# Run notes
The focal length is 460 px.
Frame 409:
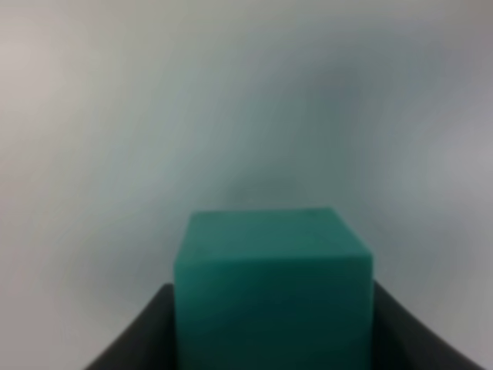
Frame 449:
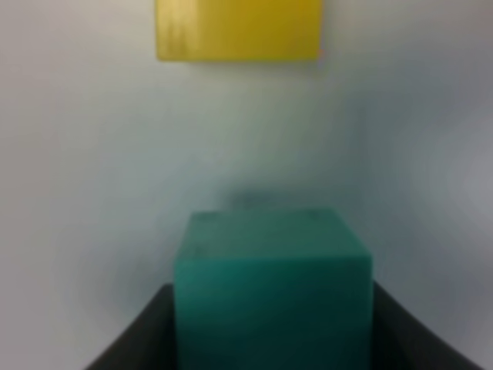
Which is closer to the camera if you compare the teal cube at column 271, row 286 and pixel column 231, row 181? The teal cube at column 271, row 286
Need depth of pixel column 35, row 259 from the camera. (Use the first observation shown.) About 15.6 centimetres
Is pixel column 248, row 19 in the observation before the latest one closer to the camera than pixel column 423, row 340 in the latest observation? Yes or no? No
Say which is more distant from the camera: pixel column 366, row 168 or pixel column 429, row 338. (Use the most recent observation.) Pixel column 366, row 168
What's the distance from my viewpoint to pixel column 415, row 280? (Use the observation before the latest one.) About 18.8 centimetres
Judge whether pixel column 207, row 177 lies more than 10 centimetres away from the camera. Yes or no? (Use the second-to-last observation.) Yes
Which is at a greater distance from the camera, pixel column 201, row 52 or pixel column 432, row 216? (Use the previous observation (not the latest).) Pixel column 432, row 216
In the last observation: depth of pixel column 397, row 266 About 17.5 centimetres
